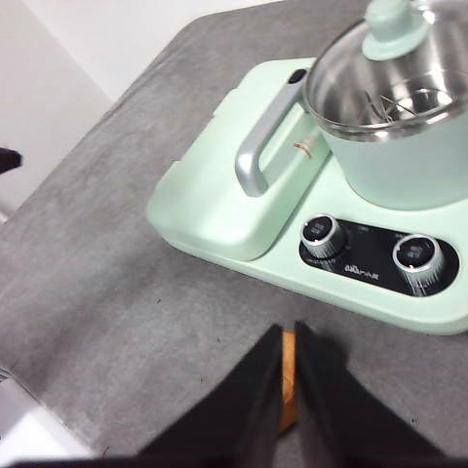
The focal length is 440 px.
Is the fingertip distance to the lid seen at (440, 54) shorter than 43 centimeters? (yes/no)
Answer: yes
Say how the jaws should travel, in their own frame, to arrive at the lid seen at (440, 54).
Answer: right by 11.3 centimeters; up by 7.7 centimeters; forward by 24.9 centimeters
